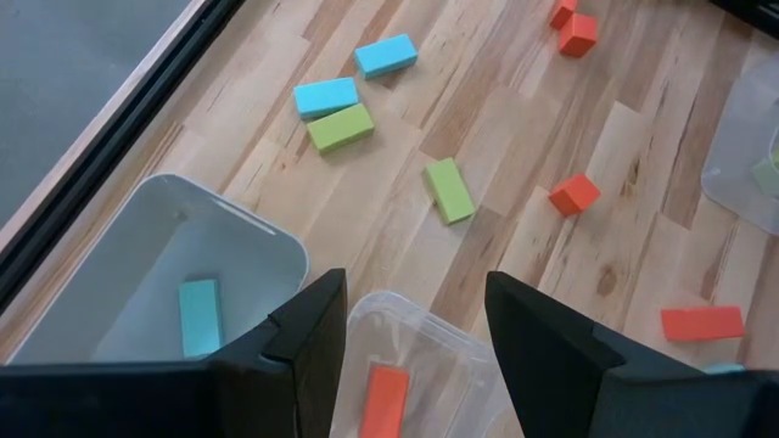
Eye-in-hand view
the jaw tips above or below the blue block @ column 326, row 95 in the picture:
below
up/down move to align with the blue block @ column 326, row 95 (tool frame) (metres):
0.041 up
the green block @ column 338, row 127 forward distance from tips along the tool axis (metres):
0.297
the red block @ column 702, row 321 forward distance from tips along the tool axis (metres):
0.227
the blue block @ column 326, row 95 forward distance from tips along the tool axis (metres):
0.312
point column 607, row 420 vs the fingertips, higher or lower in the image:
lower
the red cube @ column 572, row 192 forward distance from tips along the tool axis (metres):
0.278
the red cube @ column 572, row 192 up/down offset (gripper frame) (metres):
0.049 down
